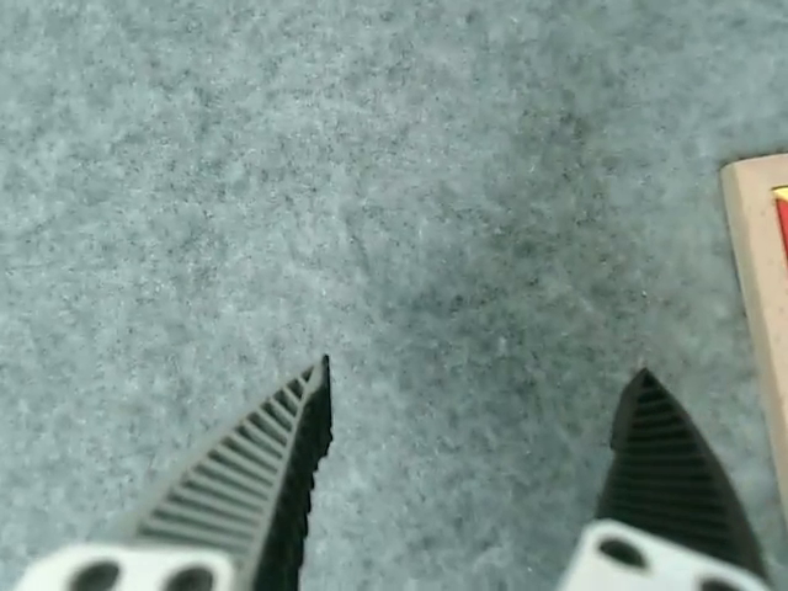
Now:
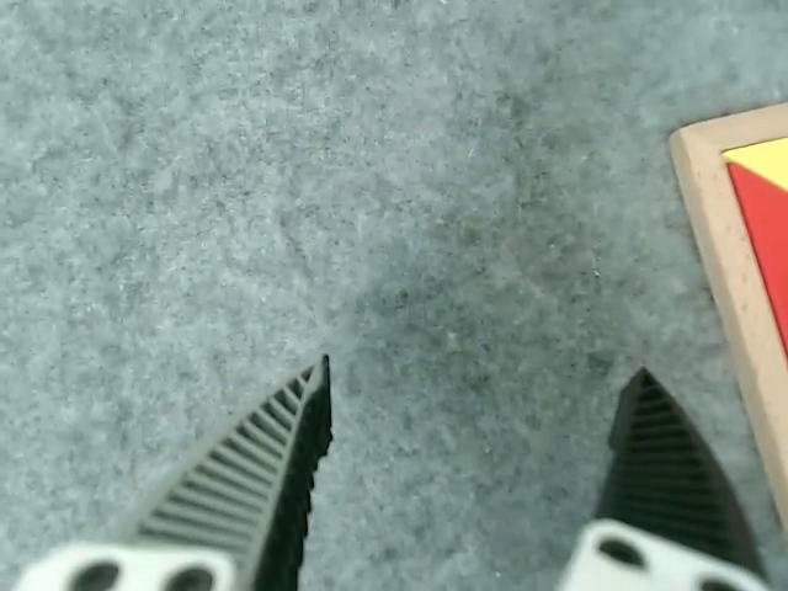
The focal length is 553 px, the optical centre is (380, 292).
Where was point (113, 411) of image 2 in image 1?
[175, 387]
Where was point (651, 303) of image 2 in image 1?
[694, 325]
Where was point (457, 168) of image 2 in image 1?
[518, 181]
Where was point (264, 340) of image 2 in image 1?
[322, 331]
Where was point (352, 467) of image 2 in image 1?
[398, 458]
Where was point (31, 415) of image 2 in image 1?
[95, 385]
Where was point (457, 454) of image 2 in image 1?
[499, 454]
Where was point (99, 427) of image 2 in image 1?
[160, 401]
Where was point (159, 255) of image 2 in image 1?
[227, 243]
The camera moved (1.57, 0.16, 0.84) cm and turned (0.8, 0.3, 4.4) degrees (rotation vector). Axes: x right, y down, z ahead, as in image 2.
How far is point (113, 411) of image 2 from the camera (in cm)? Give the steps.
In image 1: (175, 387)
Lens distortion: small
With the camera's turn undone = (175, 387) rotated by (-0.8, -0.3, -4.4) degrees = (179, 411)
Shift in x = 179 - 113 = 66 px
Pixels from centre = 179 - 380 = -201 px
Depth = (focal length * move right - pixels from centre * move ahead) / shift = (553 * 1.57 - (-201) * 0.84) / 66 = (868.21 - (-168.84)) / 66 = 1037.05 / 66 = 15.7 cm
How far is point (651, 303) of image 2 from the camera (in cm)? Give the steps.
In image 1: (694, 325)
Lens distortion: small
With the camera's turn undone = (694, 325) rotated by (-0.8, -0.3, -4.4) degrees = (692, 309)
Shift in x = 692 - 651 = 41 px
Pixels from centre = 692 - 380 = 312 px
Depth = (focal length * move right - pixels from centre * move ahead) / shift = (553 * 1.57 - 312 * 0.84) / 41 = (868.21 - 262.08) / 41 = 606.13 / 41 = 14.8 cm
